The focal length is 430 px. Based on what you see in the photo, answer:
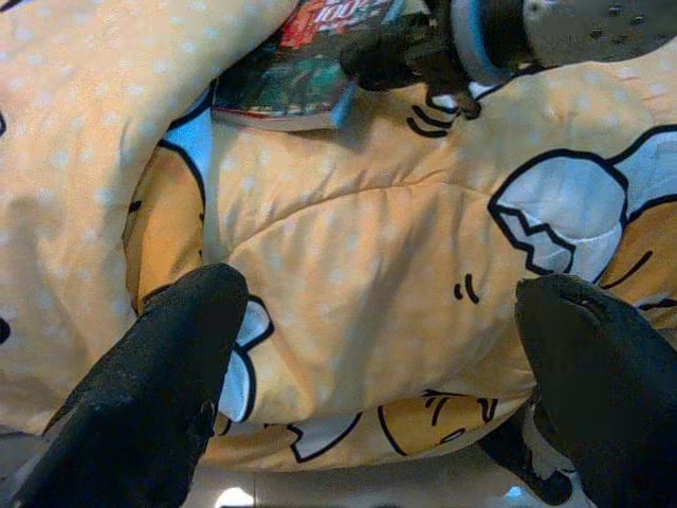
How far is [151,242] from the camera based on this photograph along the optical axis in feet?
0.875

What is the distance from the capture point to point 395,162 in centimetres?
31.7

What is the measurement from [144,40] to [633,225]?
39.5cm

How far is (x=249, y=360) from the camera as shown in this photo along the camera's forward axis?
0.334m

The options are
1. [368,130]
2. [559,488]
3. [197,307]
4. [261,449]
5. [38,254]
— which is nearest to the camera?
[197,307]

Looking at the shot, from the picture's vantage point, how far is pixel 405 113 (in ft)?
1.077

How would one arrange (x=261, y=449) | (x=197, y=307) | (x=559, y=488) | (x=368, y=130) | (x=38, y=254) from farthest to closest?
1. (x=559, y=488)
2. (x=261, y=449)
3. (x=368, y=130)
4. (x=38, y=254)
5. (x=197, y=307)

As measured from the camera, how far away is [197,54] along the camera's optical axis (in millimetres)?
296

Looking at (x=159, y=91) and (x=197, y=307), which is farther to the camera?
(x=159, y=91)

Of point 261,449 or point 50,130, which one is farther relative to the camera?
point 261,449

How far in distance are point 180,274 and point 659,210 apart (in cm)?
36.7

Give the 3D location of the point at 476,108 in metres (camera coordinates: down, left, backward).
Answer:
(-0.105, -0.095, -0.307)

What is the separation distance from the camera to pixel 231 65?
0.332 meters

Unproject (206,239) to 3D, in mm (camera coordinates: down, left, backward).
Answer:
(-12, 93, -300)

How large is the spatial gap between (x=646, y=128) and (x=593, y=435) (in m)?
0.350

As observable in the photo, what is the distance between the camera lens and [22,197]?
26.7cm

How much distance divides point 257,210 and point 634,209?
294 millimetres

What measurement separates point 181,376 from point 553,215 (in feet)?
1.093

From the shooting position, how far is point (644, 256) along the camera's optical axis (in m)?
0.370

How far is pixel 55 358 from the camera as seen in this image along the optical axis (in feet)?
0.992

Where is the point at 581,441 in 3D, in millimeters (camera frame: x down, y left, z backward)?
(33, -43, -78)

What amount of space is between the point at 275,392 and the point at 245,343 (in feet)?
0.148
